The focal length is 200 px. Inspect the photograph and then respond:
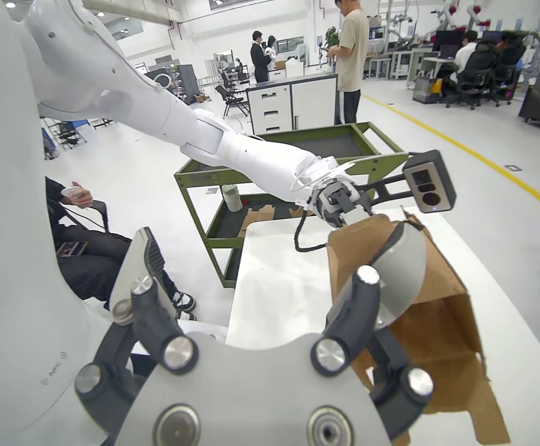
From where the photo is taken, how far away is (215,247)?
2.906 ft

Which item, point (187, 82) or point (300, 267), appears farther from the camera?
point (187, 82)

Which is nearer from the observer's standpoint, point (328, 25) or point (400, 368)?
point (400, 368)

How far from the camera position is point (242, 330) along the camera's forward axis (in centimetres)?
44.9

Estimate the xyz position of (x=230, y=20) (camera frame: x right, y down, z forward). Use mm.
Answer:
(-671, -5119, 4840)

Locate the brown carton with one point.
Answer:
(439, 320)

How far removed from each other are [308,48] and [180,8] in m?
3.49

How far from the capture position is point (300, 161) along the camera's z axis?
350 millimetres

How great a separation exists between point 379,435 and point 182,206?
6.811 ft

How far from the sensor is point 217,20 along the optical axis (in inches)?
191.28

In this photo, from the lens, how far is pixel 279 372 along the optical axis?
0.06 metres

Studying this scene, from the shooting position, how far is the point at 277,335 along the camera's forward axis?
1.394 feet

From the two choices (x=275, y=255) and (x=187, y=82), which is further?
(x=187, y=82)

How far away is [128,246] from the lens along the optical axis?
888mm

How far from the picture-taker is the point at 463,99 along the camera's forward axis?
3.04 metres

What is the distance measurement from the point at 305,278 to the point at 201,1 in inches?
285.24

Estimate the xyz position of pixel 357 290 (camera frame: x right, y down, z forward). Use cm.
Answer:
(3.8, 2.7, 7.5)

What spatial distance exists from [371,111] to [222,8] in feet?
15.33
